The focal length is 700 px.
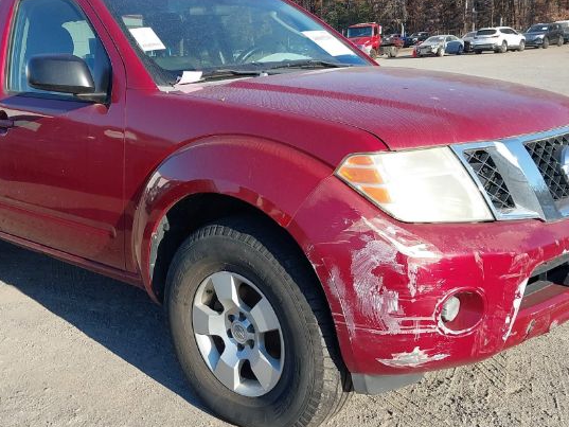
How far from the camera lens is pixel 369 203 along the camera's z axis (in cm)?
235

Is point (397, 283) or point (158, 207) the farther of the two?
point (158, 207)

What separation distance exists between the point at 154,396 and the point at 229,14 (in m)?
2.06

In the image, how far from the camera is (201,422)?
2978 millimetres

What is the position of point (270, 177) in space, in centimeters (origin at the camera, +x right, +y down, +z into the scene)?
(-5, -13, 251)

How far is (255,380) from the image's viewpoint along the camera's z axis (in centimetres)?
284

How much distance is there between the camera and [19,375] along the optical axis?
3.41m

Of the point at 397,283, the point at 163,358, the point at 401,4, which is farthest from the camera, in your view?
the point at 401,4

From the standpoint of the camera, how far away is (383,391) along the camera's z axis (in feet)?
8.35

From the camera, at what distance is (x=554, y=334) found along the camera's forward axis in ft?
12.2

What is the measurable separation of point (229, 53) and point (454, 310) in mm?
1801

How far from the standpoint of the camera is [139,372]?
3.43 metres

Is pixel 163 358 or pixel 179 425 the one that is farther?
pixel 163 358

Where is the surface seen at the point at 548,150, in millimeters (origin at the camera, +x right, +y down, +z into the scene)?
(1009, -241, 2783)

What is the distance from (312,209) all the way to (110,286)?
266 cm

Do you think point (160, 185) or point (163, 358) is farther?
point (163, 358)

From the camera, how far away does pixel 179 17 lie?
3.53m

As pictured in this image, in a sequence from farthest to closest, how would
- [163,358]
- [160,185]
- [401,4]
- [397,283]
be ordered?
[401,4] > [163,358] > [160,185] > [397,283]

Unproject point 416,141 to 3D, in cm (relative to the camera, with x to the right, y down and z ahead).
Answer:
(45, -25, 243)

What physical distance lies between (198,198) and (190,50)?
897 millimetres

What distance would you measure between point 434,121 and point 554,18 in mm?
66689

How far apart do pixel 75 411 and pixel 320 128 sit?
1.70m

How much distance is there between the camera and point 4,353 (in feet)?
12.0
